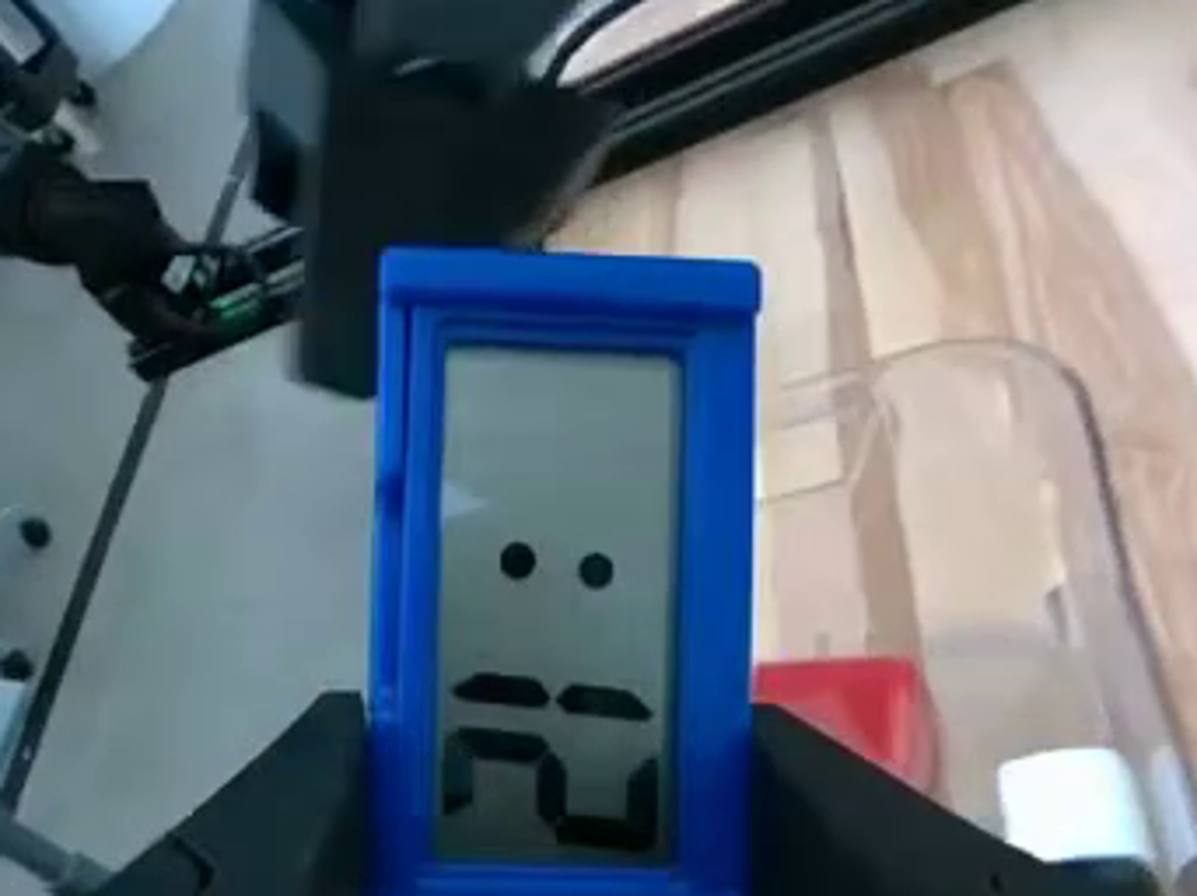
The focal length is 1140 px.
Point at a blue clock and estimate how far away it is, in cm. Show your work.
Position in the image: (568, 603)
Opposite edges: (370, 602), (751, 608)
Apparent span = sqrt((751 - 370)^2 + (608 - 602)^2) = 381 px
Physical span: about 3.3 cm
Distance = focal length * physical span / apparent span = 1140 * 3.3 / 381 = 9.9 cm
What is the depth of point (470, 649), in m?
0.099
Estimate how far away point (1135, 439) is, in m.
0.339
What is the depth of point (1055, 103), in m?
0.435
